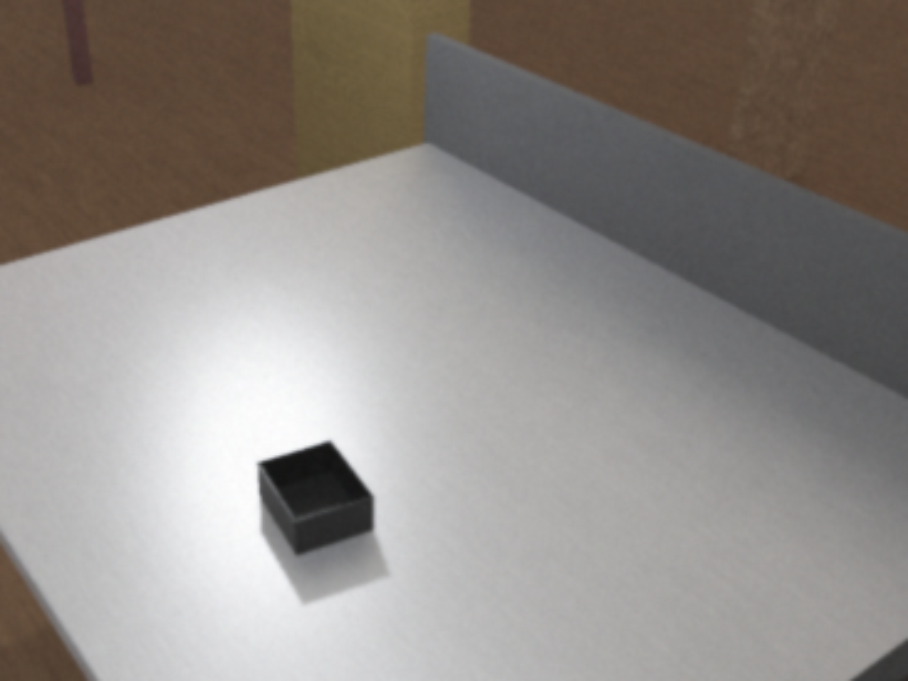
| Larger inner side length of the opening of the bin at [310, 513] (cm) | 10.0cm |
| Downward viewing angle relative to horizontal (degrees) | 33 deg |
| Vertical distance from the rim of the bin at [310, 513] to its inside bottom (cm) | 4.2cm |
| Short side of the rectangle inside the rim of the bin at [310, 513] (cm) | 8.1cm |
